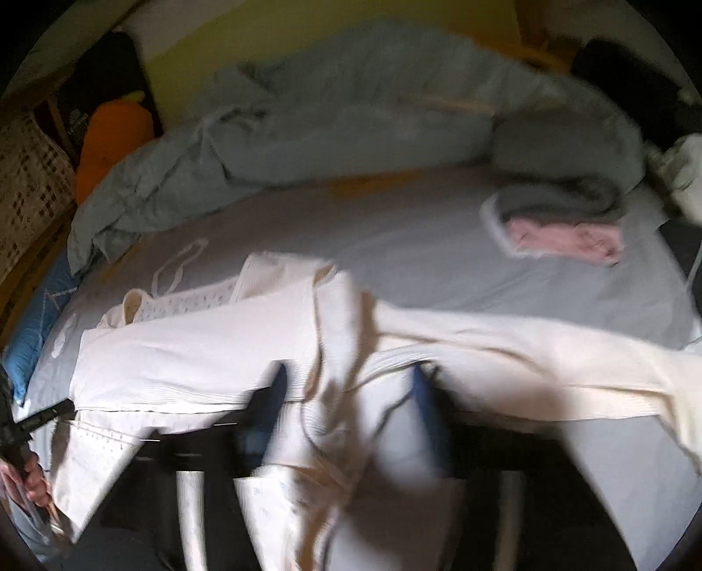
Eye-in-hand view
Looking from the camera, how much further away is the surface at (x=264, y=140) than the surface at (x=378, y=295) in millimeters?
The surface at (x=264, y=140) is 159 mm farther back.
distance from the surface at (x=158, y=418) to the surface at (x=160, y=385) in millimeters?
~34 mm
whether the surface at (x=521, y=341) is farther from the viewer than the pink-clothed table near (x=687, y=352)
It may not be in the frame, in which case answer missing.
missing
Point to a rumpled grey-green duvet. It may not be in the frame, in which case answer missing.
(x=351, y=123)
